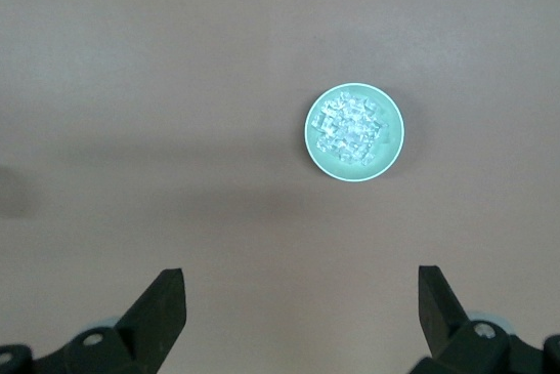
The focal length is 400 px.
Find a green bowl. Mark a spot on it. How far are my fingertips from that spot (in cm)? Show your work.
Where the fingertips would meet: pixel (301, 274), depth ≈ 16.4 cm
Green bowl: pixel (385, 149), depth ≈ 56.0 cm
Ahead = object depth − fingertip depth = 56.0 − 16.4 = 39.6 cm
Right of the fingertips ≈ 9.2 cm
Down from the fingertips ≈ -3.2 cm
Straight-line distance = √(ahead² + right² + down²) = √(39.6² + 9.2² + (-3.2)²) = 40.8 cm
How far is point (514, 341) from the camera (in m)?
0.10
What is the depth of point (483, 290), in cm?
61.1
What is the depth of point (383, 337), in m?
0.62
